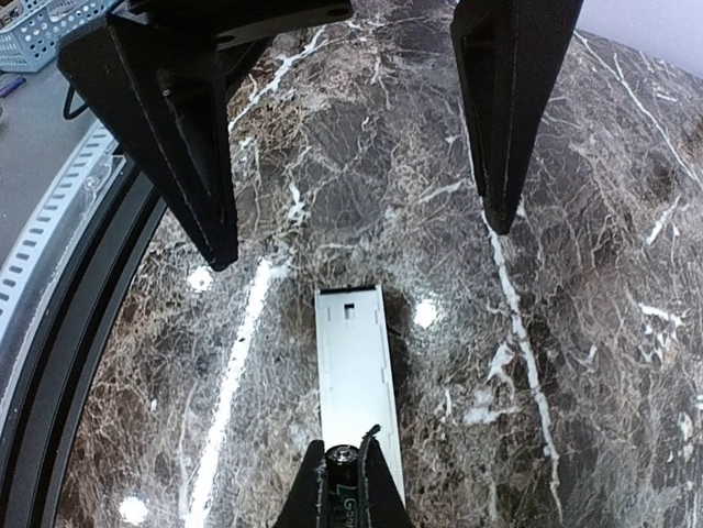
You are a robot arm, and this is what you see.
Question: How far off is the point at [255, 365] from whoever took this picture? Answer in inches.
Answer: Approximately 6.7 in.

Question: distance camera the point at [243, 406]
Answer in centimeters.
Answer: Approximately 16.0 cm.

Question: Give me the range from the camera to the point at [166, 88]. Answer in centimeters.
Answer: Approximately 10.1 cm.

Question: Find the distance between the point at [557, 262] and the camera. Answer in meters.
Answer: Approximately 0.193 m.

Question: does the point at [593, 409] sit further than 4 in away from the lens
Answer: Yes.

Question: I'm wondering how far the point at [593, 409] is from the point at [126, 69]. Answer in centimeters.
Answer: Approximately 22.5 cm.

